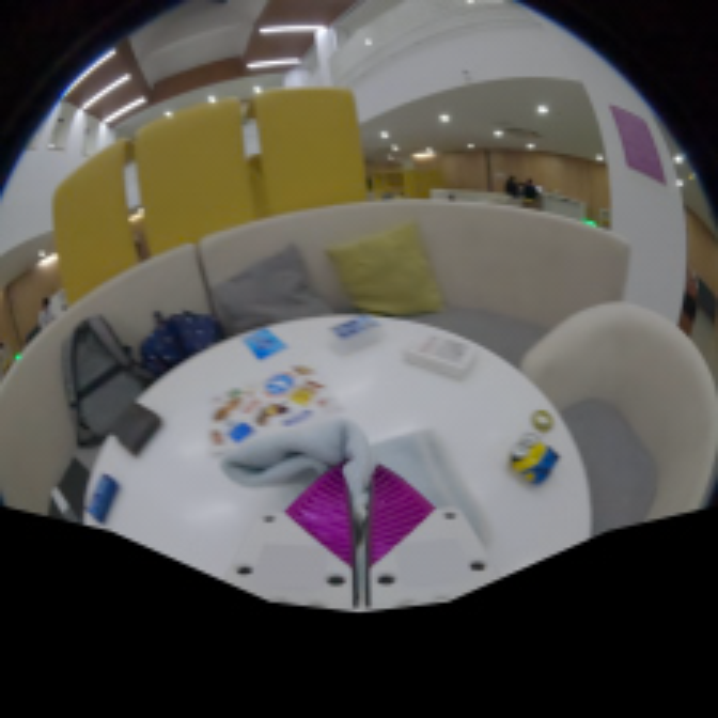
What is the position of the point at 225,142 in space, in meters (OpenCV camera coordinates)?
(-0.619, -1.000, 0.882)

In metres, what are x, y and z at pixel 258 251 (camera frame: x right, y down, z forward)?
(-0.447, -0.469, 1.121)

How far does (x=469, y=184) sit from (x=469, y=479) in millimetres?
9673

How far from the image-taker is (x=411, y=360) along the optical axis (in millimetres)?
483

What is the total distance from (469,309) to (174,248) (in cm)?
137.8

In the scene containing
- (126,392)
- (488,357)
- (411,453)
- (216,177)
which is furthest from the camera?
(216,177)

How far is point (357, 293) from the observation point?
1181 mm

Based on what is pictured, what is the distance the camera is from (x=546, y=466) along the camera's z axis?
257 millimetres

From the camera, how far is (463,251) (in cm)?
109.5

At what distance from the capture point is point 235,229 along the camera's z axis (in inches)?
42.16

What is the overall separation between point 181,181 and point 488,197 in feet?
20.861

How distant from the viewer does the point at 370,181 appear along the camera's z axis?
812.9 cm

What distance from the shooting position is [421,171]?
23.411 ft

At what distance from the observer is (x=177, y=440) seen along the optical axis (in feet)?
1.247

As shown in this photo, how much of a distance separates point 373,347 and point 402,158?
1023.9cm

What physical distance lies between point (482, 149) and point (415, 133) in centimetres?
279.2

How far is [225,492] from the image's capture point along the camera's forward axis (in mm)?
305

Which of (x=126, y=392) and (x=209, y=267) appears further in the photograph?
(x=209, y=267)

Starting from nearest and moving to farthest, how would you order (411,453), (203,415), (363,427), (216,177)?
(411,453), (363,427), (203,415), (216,177)

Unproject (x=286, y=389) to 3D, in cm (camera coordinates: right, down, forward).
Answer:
(-12.4, 5.4, 46.8)

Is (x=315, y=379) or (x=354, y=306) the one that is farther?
(x=354, y=306)

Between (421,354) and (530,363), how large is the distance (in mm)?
288

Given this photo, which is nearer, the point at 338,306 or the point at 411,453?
the point at 411,453
